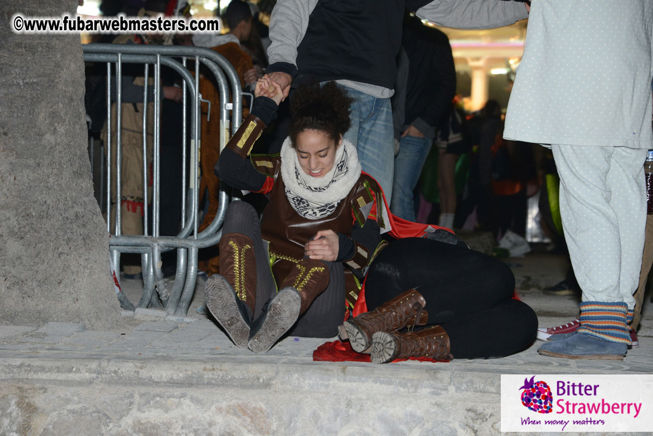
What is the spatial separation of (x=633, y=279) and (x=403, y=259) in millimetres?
982

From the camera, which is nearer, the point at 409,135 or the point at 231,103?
the point at 231,103

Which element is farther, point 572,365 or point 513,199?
point 513,199

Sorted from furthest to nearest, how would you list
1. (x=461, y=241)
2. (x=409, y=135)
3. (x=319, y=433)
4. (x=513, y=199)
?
(x=513, y=199) > (x=409, y=135) > (x=461, y=241) > (x=319, y=433)

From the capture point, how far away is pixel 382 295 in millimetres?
2768

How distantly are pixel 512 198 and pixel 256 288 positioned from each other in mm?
7175

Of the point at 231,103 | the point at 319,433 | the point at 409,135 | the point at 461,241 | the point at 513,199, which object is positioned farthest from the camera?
the point at 513,199

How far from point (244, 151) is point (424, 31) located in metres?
2.47

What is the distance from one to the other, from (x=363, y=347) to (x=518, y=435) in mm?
668

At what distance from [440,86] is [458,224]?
17.4ft

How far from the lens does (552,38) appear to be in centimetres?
261

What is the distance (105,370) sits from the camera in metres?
2.48

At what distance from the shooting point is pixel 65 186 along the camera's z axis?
10.3ft

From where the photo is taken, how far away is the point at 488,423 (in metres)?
2.36

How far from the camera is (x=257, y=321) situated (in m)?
2.57

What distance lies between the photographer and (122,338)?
2928mm

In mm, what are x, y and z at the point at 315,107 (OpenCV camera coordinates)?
(-51, -516, 2879)

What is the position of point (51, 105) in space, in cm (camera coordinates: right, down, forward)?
(-138, -57, 311)

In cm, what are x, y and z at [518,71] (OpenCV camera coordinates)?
(85, -65, 272)

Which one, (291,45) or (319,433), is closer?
(319,433)

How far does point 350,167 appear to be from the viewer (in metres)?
2.98

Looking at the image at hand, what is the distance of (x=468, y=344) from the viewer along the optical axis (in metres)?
2.56

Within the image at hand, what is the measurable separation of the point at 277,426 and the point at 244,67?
3.10m
